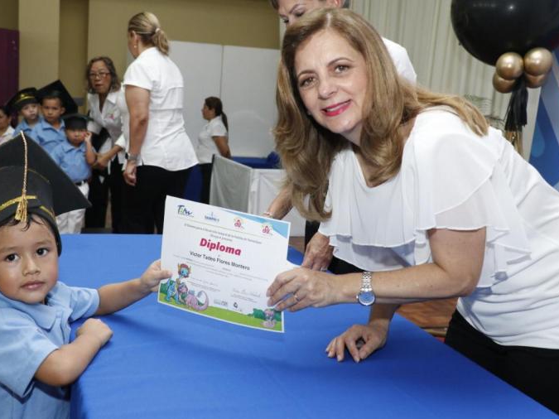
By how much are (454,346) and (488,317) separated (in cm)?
23

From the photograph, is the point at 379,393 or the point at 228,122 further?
the point at 228,122

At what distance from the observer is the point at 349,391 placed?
53.6 inches

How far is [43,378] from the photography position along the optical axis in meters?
1.38

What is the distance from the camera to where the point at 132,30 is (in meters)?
4.09

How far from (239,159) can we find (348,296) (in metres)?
6.69

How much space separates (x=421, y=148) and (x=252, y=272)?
0.43 m

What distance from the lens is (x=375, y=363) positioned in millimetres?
1539

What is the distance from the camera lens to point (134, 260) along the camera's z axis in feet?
7.41

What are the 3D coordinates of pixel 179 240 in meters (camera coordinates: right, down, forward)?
(-0.23, 0.07, 1.58)

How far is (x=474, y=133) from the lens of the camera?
1.34m

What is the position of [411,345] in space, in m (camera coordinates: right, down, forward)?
(0.31, 0.32, 1.66)

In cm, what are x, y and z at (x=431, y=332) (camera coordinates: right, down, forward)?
(87, 71, 404)

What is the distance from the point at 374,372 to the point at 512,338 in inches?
12.7

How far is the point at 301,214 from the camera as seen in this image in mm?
1749

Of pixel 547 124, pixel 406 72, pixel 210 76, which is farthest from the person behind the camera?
pixel 210 76

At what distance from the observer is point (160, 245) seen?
2466 mm

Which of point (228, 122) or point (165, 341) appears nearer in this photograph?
point (165, 341)

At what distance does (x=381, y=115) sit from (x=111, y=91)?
451cm

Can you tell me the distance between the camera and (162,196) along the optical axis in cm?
440

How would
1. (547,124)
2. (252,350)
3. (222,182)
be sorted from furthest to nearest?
(222,182) → (547,124) → (252,350)

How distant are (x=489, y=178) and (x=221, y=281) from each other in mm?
596

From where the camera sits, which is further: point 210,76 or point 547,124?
point 210,76
